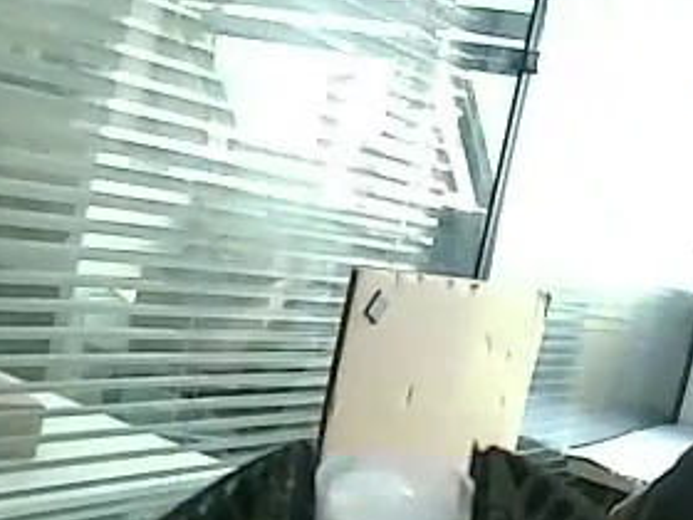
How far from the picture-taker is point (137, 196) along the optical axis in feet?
3.418

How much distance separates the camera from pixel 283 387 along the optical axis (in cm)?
126.1

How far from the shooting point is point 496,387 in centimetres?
154.9

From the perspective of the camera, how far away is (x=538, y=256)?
1667 millimetres

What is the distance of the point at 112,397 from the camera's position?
106.9 centimetres

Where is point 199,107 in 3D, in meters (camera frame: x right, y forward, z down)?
(-0.139, 1.077, -0.144)

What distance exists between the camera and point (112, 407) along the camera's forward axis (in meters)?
1.071

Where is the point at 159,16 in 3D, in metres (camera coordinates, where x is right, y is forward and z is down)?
(-0.165, 1.017, -0.216)

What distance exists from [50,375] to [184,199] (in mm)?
207

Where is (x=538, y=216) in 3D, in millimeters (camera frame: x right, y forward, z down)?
(285, 1642, -65)

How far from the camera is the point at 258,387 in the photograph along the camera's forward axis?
123.0cm

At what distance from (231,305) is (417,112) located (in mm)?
353

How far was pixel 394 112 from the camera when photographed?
131.6cm

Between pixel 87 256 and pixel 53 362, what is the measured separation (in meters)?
0.099

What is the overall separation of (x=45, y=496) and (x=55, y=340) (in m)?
0.146

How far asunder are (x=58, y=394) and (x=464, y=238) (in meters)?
0.644

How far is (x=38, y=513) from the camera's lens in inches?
40.34

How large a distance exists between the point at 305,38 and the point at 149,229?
0.275 metres
